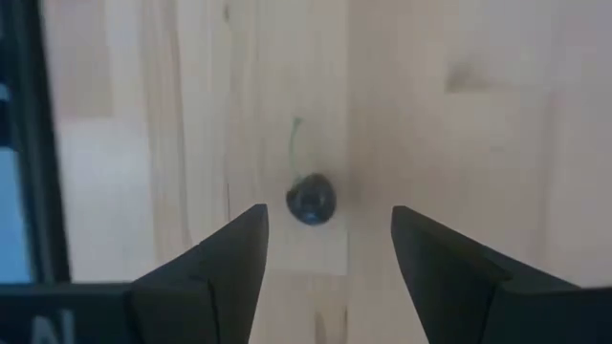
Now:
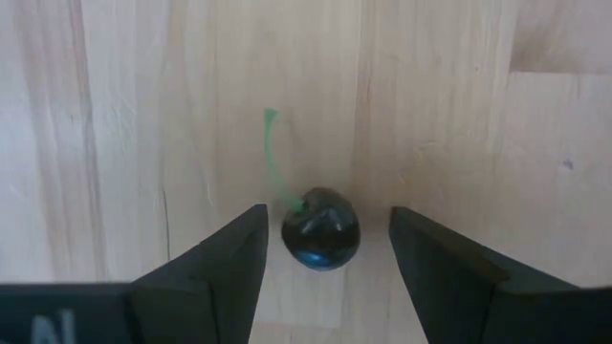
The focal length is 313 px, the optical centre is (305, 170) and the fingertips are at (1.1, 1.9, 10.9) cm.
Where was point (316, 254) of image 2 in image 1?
[311, 213]
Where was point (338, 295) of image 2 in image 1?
[343, 249]
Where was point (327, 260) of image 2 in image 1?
[318, 218]
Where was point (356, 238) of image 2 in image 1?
[334, 203]
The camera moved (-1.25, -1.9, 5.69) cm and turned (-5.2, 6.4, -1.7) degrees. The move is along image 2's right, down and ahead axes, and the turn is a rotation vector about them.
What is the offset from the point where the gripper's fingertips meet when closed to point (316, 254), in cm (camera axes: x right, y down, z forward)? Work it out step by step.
In image 1: (311, 213)
Lens distortion: small
Without the rotation = (311, 213) rotated by (5.2, -6.4, 1.7) degrees = (275, 184)
Parallax in y = 184 − 254 = -70 px
Pixels from centre = 184 − 170 = 14 px
Depth = (focal length × move down − pixels from centre × move ahead) / parallax = (313 × (-1.9) − 14 × 5.69) / (-70) = (-594.7 − 79.66) / (-70) = -674.36 / (-70) = 9.6 cm
Right of the camera = (x − centre x) × depth / focal length = (316 − 305) × 9.6 / 313 = 0.3 cm
Down from the camera = (y − centre y) × depth / focal length = (254 − 170) × 9.6 / 313 = 2.6 cm
Offset = (right, down, depth) − fingertips = (0.3, 2.6, 9.6) − (1.1, 1.9, 10.9) = (-0.8, 0.7, -1.3) cm
Between the fingers? yes
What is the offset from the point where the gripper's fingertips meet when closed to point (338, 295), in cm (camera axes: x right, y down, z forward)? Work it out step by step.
In image 1: (343, 249)
Lens distortion: small
Without the rotation = (343, 249) rotated by (5.2, -6.4, 1.7) degrees = (306, 219)
Parallax in y = 219 − 295 = -76 px
Pixels from centre = 219 − 170 = 49 px
Depth = (focal length × move down − pixels from centre × move ahead) / parallax = (313 × (-1.9) − 49 × 5.69) / (-76) = (-594.7 − 278.81) / (-76) = -873.51 / (-76) = 11.5 cm
Right of the camera = (x − centre x) × depth / focal length = (338 − 305) × 11.5 / 313 = 1.2 cm
Down from the camera = (y − centre y) × depth / focal length = (295 − 170) × 11.5 / 313 = 4.6 cm
Offset = (right, down, depth) − fingertips = (1.2, 4.6, 11.5) − (1.1, 1.9, 10.9) = (0.1, 2.7, 0.6) cm
Between the fingers? no
